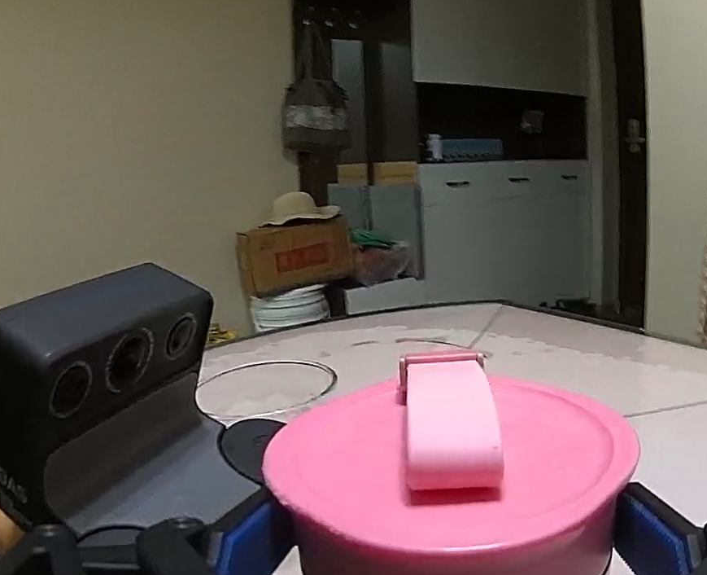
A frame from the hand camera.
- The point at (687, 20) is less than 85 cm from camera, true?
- no
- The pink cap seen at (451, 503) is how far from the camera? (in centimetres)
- 11.3 cm
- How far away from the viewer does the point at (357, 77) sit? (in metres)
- 2.640 m
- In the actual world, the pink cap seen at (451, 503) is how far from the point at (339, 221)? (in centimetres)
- 227.7 cm
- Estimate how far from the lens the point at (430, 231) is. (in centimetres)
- 256.8 cm
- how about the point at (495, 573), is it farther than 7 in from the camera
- no
